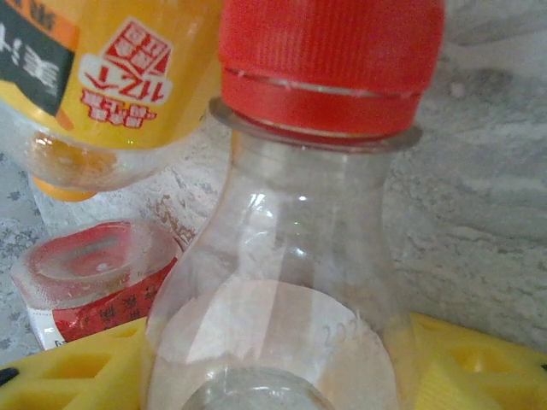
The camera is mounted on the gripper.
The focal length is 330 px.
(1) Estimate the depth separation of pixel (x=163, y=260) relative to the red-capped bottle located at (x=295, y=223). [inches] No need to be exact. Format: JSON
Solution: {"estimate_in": 3}
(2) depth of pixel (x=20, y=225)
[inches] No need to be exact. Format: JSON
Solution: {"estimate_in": 17}
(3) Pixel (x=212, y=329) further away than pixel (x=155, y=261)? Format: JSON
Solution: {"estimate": false}
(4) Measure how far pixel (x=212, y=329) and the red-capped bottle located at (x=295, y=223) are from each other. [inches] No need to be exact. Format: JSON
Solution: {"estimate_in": 1}
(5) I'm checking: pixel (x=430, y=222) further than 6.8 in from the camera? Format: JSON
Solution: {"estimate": false}
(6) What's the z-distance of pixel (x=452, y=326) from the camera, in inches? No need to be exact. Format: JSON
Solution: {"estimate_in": 3}
